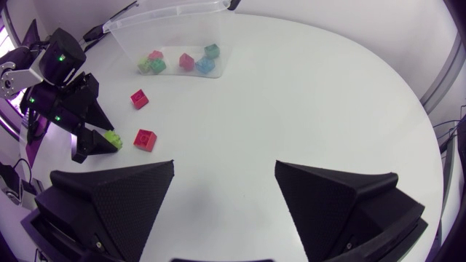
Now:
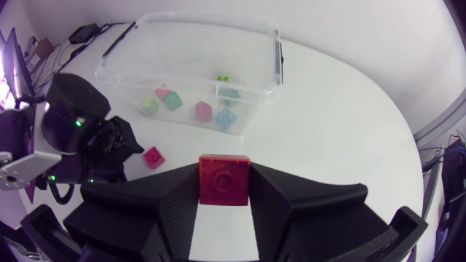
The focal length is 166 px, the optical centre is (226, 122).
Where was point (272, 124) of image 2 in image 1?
[251, 70]
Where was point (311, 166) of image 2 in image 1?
[294, 103]
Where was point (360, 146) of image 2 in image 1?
[354, 93]
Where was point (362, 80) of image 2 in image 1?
[353, 44]
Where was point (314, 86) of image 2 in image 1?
[297, 45]
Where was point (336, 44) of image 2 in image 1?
[320, 14]
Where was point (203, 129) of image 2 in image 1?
[187, 77]
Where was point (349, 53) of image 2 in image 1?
[335, 22]
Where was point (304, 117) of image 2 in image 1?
[285, 65]
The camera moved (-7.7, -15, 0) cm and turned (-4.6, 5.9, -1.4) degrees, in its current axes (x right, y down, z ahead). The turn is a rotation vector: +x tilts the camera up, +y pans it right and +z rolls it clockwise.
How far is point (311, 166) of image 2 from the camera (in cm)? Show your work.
Match in image 1: (294, 103)
Lens distortion: too large to triangulate
Estimated depth ≈ 30.6 cm
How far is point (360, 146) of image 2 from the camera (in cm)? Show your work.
Match in image 1: (354, 93)
Lens distortion: too large to triangulate
Estimated depth ≈ 32.4 cm
